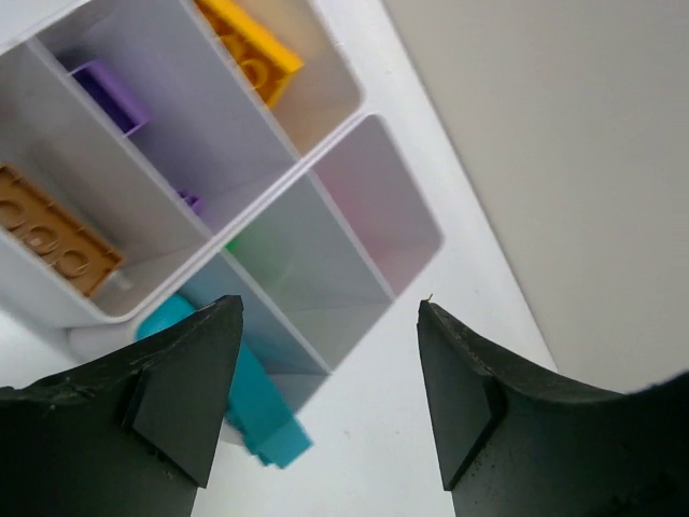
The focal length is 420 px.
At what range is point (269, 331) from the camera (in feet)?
0.700

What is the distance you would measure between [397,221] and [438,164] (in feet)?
1.191

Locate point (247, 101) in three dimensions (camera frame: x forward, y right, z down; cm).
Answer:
(18.4, -4.3, -7.0)

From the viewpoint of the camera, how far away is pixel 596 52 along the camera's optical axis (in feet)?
1.600

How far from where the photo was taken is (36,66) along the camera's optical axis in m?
0.144

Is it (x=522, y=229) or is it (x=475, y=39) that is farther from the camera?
(x=522, y=229)

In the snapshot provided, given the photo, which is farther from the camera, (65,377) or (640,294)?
(640,294)

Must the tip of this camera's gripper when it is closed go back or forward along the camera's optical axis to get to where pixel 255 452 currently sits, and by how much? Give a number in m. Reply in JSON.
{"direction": "forward", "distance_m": 0.042}

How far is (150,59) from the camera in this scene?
0.184 m

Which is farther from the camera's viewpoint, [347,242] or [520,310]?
[520,310]

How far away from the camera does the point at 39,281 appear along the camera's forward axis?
6.23 inches

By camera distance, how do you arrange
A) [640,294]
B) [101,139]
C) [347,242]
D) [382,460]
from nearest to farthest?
[101,139] < [347,242] < [382,460] < [640,294]

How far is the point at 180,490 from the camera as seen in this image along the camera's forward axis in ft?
0.323

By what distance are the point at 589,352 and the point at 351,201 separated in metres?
0.754

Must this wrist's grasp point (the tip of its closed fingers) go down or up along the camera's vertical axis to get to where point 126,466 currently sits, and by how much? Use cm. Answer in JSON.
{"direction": "down", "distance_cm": 2.0}

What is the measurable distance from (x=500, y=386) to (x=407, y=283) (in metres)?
0.173

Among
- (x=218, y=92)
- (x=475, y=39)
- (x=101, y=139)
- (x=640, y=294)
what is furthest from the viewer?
(x=640, y=294)

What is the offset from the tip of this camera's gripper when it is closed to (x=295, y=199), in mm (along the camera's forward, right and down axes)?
(63, -19, -48)

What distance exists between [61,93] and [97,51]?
47mm

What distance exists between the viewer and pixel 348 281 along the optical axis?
0.244 m

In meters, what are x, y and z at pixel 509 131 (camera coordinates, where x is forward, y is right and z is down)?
(0.591, 0.232, -0.183)

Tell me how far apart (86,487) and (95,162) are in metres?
0.144

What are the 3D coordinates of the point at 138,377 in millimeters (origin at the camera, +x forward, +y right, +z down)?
(79, -39, 22)

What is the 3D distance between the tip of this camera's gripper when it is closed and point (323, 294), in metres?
0.112

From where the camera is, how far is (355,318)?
247mm

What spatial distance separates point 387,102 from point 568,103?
0.782ft

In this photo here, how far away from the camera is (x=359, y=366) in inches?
15.17
